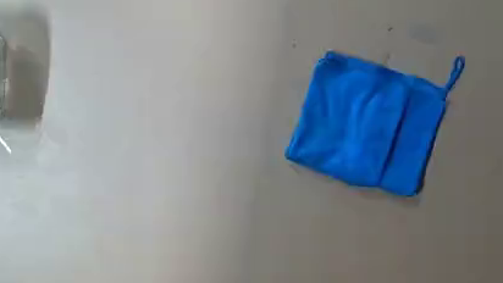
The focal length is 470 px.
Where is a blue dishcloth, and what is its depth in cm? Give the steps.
Position in the image: (371, 117)
Endpoints: (310, 86), (436, 131)
Apparent size = √((436 − 310)² + (131 − 86)²) = 134 px
Real size ≈ 16.9 cm
Depth = focal length × real size / apparent size = 470 × 16.9 / 134 = 59.3 cm
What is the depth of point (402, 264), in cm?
61.6
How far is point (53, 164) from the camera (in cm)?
62.2
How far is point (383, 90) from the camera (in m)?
0.589
